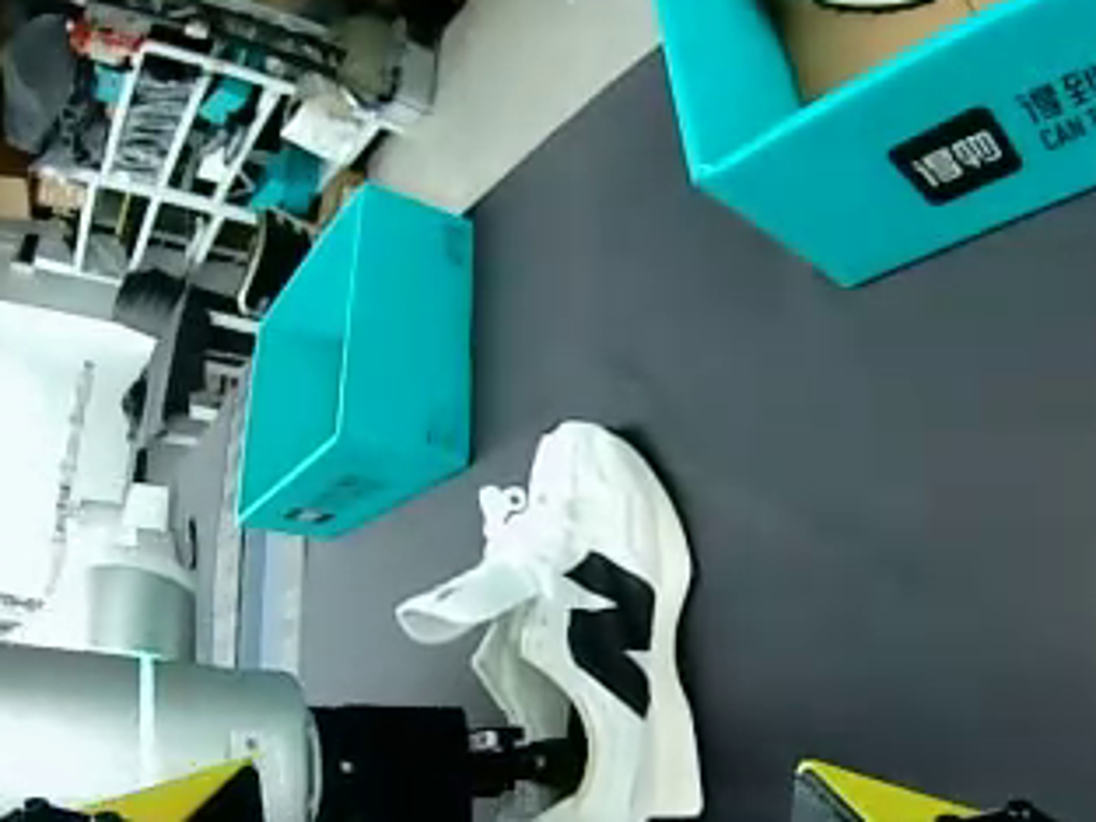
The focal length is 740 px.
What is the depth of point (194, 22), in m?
2.421
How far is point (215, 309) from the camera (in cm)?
365.8
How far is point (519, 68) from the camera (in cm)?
242.6
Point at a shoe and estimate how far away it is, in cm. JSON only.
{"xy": [583, 582], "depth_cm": 44.8}
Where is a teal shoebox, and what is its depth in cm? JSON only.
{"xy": [940, 138], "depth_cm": 26.0}
